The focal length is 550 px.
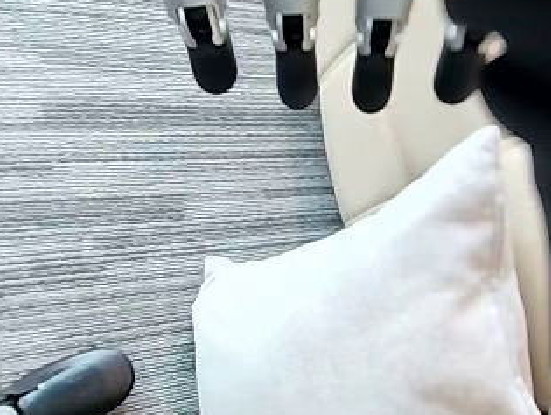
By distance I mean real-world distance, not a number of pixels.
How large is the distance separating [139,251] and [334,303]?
34.7 cm

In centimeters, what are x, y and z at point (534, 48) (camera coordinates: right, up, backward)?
(2.8, 1.7, -5.5)

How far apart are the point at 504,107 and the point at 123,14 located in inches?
31.10

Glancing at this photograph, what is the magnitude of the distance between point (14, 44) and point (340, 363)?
570mm

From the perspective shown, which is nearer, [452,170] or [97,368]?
[452,170]

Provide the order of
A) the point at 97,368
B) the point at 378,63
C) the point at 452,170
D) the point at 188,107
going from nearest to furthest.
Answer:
1. the point at 378,63
2. the point at 452,170
3. the point at 97,368
4. the point at 188,107

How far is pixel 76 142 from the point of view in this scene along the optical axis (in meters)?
0.721

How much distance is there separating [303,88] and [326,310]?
28.0 cm

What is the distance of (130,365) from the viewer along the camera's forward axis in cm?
65.7

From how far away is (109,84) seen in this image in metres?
0.750

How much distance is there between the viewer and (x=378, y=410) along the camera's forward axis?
39.3 cm

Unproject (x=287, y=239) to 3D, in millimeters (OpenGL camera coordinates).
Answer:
(19, -43, -768)

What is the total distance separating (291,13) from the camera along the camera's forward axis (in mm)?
147

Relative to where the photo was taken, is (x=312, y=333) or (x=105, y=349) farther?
(x=105, y=349)

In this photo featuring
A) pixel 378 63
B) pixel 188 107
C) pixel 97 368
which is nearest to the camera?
pixel 378 63

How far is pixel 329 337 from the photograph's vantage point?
0.430 meters

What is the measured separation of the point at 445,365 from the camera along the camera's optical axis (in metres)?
0.377

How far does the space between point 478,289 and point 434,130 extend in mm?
183

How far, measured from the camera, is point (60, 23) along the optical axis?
75.3 cm

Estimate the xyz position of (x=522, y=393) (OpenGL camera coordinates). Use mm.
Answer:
(177, -134, -375)

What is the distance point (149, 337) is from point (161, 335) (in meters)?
0.013

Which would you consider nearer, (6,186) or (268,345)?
(268,345)

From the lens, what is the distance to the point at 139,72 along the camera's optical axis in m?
0.765
